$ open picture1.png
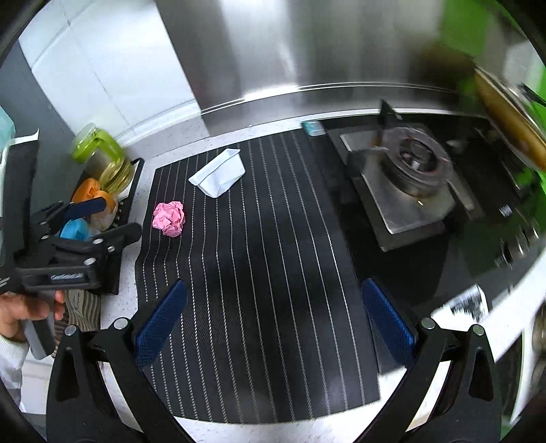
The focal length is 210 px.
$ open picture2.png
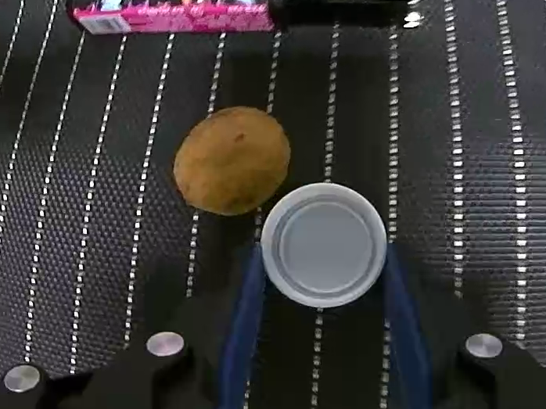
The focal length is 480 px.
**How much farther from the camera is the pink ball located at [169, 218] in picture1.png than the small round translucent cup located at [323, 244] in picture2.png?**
14.4 centimeters.

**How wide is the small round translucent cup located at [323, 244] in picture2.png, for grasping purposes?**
Approx. 3.2 centimeters.

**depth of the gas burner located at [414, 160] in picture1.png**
Approx. 23.8 centimeters.

